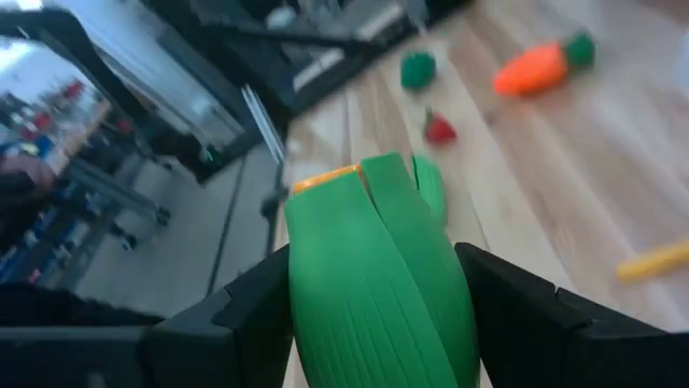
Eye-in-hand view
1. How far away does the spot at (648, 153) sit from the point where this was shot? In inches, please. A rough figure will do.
Somewhere near 10 inches.
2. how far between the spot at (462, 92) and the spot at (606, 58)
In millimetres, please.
Approximately 148 millimetres.
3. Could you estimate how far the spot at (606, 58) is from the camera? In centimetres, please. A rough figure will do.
It's 34 centimetres away.
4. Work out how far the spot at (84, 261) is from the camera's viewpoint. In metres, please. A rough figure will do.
The spot at (84, 261) sits about 3.43 metres away.
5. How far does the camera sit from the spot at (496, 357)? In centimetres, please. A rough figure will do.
Around 8 centimetres.
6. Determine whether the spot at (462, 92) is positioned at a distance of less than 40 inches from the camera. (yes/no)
yes
